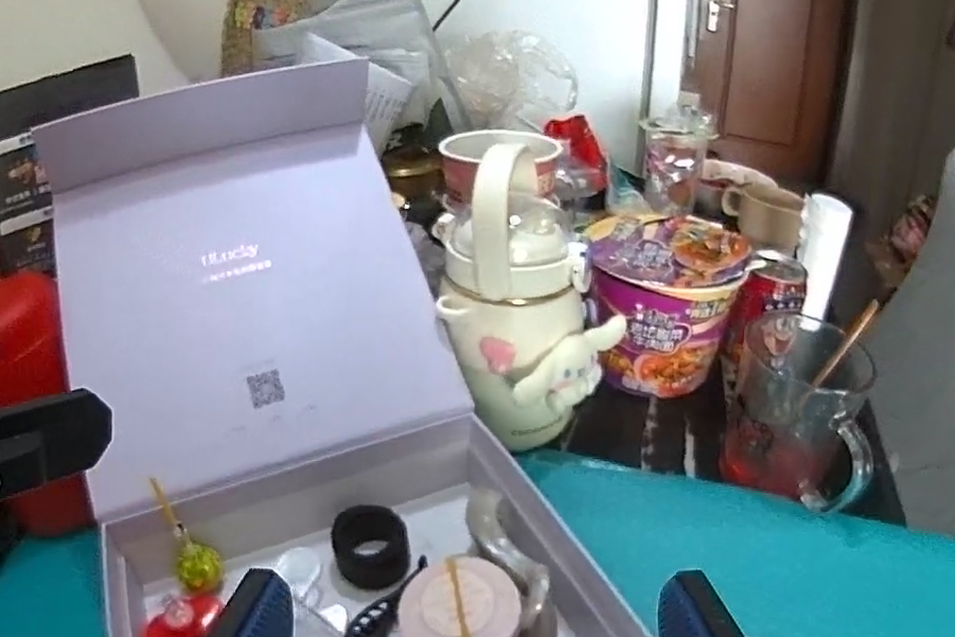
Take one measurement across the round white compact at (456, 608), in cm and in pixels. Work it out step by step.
Actual span: about 5.5 cm
Opposite edges: (398, 617), (519, 600)
Span in the image = sqrt((519 - 398)^2 + (617 - 600)^2) = 122 px
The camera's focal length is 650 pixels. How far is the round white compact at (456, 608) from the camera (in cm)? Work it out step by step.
Distance from the camera = focal length * actual span / span in the image = 650 * 5.5 / 122 = 29.3 cm
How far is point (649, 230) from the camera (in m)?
0.500
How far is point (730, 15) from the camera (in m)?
2.990
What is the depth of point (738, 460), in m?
0.394
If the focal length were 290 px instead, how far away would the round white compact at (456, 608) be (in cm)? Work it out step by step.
Distance from the camera = focal length * actual span / span in the image = 290 * 5.5 / 122 = 13.1 cm
